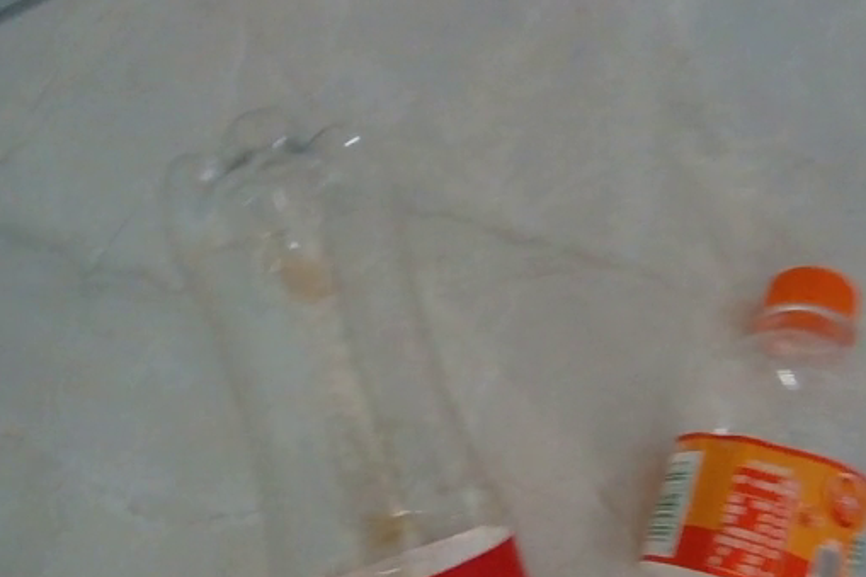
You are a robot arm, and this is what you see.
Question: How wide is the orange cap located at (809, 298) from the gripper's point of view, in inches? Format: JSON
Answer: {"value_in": 1.2}

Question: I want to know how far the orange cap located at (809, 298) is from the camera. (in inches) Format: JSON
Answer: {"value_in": 8.7}

